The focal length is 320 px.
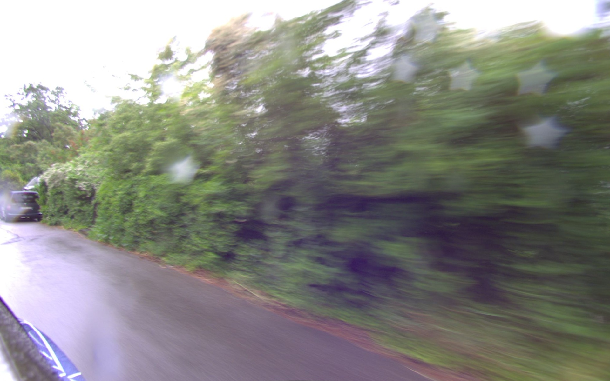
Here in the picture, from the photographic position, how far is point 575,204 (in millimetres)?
2236

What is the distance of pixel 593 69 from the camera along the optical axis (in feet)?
6.60

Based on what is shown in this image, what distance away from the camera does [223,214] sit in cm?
557

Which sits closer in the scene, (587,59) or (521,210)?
(587,59)

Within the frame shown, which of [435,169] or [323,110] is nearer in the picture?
[435,169]

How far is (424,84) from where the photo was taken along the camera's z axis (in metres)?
2.56

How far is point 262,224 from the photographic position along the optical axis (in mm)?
5171

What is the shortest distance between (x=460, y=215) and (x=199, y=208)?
468cm

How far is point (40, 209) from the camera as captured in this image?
17705 millimetres

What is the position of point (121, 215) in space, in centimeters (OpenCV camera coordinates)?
(-497, 71, 883)

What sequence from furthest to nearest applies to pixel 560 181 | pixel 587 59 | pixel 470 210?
pixel 470 210 → pixel 560 181 → pixel 587 59

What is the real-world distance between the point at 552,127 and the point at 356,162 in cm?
176

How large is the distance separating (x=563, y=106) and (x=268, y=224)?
13.2 feet

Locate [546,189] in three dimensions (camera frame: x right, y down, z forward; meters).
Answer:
(1.79, 0.00, 2.30)

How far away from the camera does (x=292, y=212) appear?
5022 mm

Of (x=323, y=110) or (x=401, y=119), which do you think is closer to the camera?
(x=401, y=119)

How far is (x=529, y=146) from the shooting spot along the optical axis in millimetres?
2481

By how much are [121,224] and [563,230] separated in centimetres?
924

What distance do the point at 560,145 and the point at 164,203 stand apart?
6.80 meters

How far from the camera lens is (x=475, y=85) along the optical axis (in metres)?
2.68

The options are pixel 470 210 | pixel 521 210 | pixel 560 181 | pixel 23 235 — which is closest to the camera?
pixel 560 181

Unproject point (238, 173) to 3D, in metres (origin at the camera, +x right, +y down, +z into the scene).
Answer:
(-1.04, -0.26, 5.40)

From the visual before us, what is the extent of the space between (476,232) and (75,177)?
1374cm
